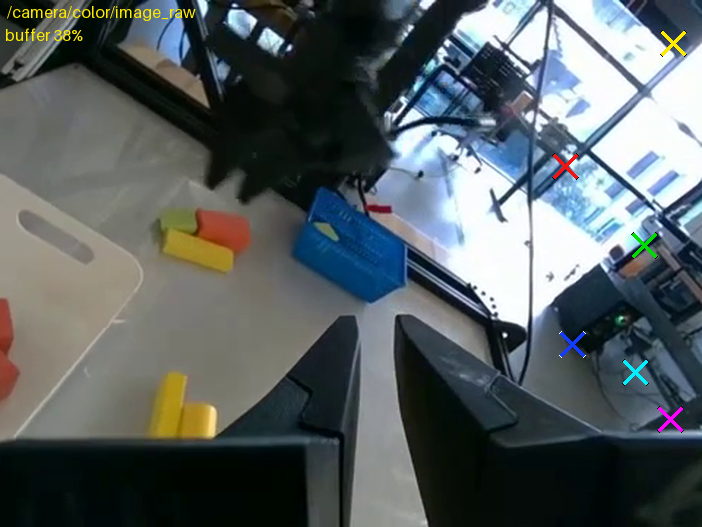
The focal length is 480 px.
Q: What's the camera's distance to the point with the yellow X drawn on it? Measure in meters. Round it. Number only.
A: 3.9
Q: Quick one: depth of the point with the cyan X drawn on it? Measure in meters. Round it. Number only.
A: 3.3
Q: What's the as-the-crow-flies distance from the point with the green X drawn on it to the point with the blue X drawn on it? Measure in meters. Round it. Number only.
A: 1.1
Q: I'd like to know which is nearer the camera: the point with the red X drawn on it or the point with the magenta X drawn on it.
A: point with the magenta X drawn on it
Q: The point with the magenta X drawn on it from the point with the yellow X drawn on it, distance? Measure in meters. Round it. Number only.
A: 3.0
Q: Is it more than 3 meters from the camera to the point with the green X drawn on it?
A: yes
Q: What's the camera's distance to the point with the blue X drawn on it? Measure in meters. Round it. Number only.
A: 3.4
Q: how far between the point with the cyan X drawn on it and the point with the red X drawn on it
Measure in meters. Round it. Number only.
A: 1.8
